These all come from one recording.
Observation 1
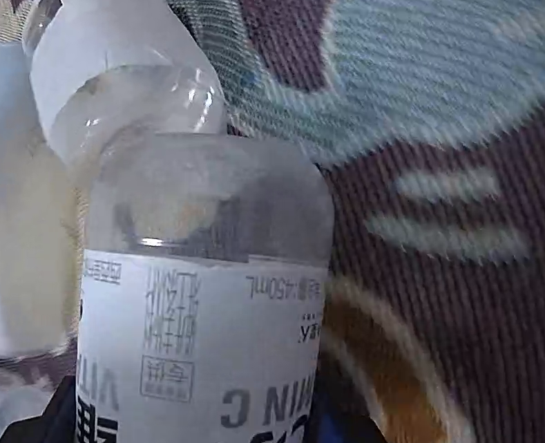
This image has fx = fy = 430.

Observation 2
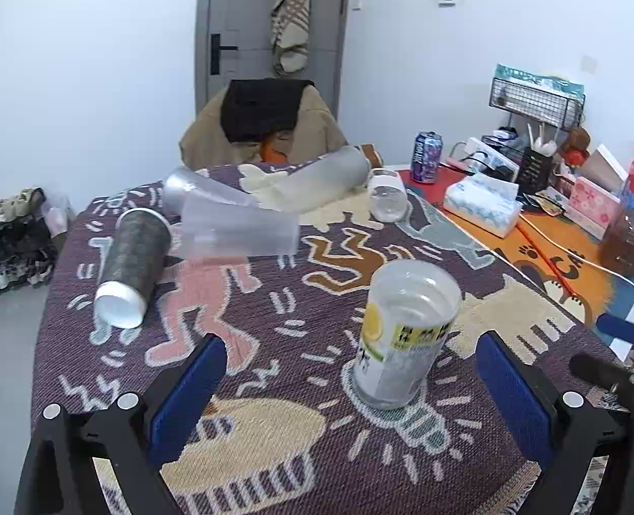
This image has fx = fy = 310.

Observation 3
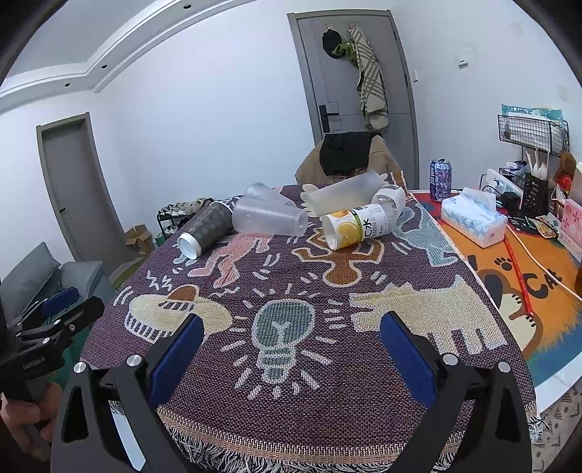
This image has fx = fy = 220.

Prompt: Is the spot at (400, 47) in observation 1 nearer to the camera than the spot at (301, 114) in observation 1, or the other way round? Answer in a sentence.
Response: Of the spot at (301, 114) in observation 1 and the spot at (400, 47) in observation 1, the camera is closer to the spot at (400, 47) in observation 1.

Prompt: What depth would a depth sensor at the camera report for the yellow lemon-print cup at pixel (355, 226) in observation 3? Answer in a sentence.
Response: The camera sees the yellow lemon-print cup at pixel (355, 226) in observation 3 at a depth of 369mm.

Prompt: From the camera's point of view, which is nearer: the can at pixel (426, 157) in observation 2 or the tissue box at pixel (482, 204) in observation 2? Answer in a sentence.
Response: For the can at pixel (426, 157) in observation 2 versus the tissue box at pixel (482, 204) in observation 2, closer to the camera is the tissue box.

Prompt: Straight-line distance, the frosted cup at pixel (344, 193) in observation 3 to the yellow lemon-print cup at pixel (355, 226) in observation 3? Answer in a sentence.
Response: The actual distance between the frosted cup at pixel (344, 193) in observation 3 and the yellow lemon-print cup at pixel (355, 226) in observation 3 is close to 202mm.

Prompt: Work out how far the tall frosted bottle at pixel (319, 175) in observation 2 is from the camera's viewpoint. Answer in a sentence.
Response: The estimated depth of the tall frosted bottle at pixel (319, 175) in observation 2 from the camera is 551mm.

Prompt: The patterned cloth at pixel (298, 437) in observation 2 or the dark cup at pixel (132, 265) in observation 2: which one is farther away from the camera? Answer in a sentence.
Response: Ranking the patterned cloth at pixel (298, 437) in observation 2 and the dark cup at pixel (132, 265) in observation 2 by depth, the farther comes out as the dark cup.

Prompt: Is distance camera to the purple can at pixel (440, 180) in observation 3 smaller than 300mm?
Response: no

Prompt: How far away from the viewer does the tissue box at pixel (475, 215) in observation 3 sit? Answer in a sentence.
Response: From where the picture was taken, the tissue box at pixel (475, 215) in observation 3 is about 322mm away.

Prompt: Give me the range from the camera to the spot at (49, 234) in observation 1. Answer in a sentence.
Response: The spot at (49, 234) in observation 1 has a depth from the camera of 232mm.

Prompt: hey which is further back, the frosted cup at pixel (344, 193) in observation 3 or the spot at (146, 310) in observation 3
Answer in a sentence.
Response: Ranking the frosted cup at pixel (344, 193) in observation 3 and the spot at (146, 310) in observation 3 by depth, the farther comes out as the frosted cup at pixel (344, 193) in observation 3.

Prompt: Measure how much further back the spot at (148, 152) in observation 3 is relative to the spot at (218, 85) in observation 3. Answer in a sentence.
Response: Along the optical axis, the spot at (148, 152) in observation 3 lies beyond the spot at (218, 85) in observation 3 by 368mm.

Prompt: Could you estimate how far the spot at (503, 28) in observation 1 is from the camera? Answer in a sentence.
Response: The z-distance from the camera to the spot at (503, 28) in observation 1 is 102mm.

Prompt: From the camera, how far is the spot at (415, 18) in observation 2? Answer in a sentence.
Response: Measured from the camera, the spot at (415, 18) in observation 2 is 1083mm away.

